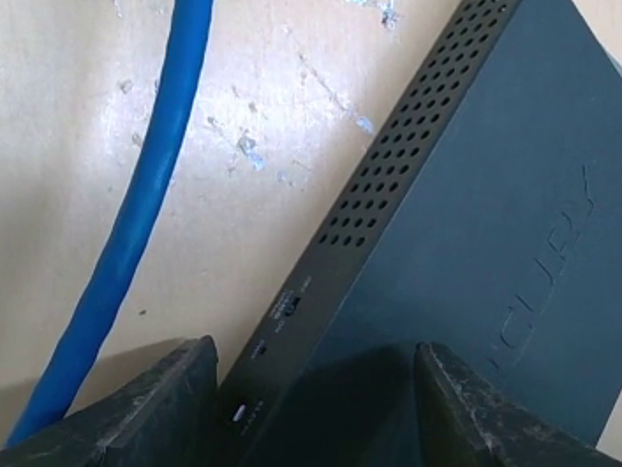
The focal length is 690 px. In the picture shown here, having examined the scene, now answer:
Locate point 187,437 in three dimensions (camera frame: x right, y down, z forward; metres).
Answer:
(-0.022, 0.036, 0.119)

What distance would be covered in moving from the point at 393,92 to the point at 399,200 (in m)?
0.04

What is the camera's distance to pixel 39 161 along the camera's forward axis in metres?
0.13

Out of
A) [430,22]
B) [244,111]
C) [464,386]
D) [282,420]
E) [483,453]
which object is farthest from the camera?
[430,22]

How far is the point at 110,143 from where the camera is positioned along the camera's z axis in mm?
141

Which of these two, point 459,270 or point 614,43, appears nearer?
point 459,270

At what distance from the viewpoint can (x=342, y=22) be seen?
168mm

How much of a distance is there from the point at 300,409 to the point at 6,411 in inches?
2.20

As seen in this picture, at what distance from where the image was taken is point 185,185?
5.86 inches

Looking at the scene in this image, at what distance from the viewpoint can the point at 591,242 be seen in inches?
7.33

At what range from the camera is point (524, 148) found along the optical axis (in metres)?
0.17

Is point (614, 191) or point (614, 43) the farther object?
point (614, 43)

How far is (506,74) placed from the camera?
16.4 cm

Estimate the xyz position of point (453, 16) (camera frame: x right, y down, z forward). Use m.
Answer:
(0.038, -0.057, 0.184)

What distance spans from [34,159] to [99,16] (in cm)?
3.1

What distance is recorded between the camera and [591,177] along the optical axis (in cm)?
18.4

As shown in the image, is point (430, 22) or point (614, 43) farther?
point (614, 43)

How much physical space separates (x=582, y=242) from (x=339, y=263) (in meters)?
0.08

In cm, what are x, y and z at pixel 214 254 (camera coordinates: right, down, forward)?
(-2.1, 0.5, 15.2)

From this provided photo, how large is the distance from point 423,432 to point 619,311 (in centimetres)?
9.7

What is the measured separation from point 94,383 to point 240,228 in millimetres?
45

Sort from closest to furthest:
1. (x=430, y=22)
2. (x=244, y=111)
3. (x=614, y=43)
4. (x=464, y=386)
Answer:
(x=464, y=386) → (x=244, y=111) → (x=430, y=22) → (x=614, y=43)

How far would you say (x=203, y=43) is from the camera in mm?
116
